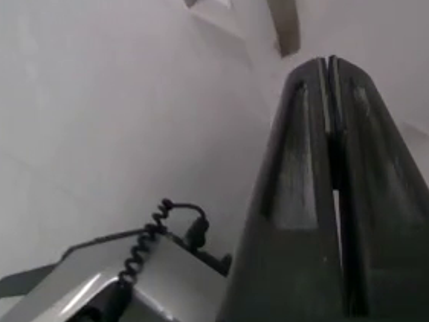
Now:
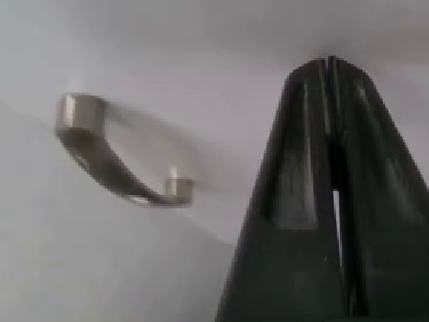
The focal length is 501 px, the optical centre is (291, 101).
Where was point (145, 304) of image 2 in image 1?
[170, 133]
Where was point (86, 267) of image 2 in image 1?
[120, 101]
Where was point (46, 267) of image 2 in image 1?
[85, 99]
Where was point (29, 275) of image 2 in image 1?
[71, 104]
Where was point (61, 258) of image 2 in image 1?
[99, 92]
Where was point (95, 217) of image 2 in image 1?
[129, 60]
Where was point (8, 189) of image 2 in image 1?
[51, 33]
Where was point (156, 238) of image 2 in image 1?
[181, 81]
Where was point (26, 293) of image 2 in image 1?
[68, 119]
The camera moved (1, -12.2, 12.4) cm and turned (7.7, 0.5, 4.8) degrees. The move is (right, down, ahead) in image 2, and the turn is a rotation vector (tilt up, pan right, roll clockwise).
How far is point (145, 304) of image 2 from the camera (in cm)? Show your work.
Same point in image 1: (170, 133)
Lens distortion: small
Without the rotation = (170, 133) rotated by (-7.7, -0.5, -4.8) degrees = (169, 212)
Parallax in y = 212 - 304 = -92 px
Pixels from centre = 212 - 101 = 111 px
Depth = (focal length * move down - pixels from centre * move ahead) / parallax = (501 * (-12.2) - 111 * 12.4) / (-92) = (-6112.2 - 1376.4) / (-92) = -7488.6 / (-92) = 81.4 cm
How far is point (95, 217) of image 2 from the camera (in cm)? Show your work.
Same point in image 1: (129, 60)
Lens distortion: small
Without the rotation = (129, 60) rotated by (-7.7, -0.5, -4.8) degrees = (124, 141)
Parallax in y = 141 - 217 = -76 px
Pixels from centre = 141 - 101 = 40 px
Depth = (focal length * move down - pixels from centre * move ahead) / parallax = (501 * (-12.2) - 40 * 12.4) / (-76) = (-6112.2 - 496) / (-76) = -6608.2 / (-76) = 87.0 cm
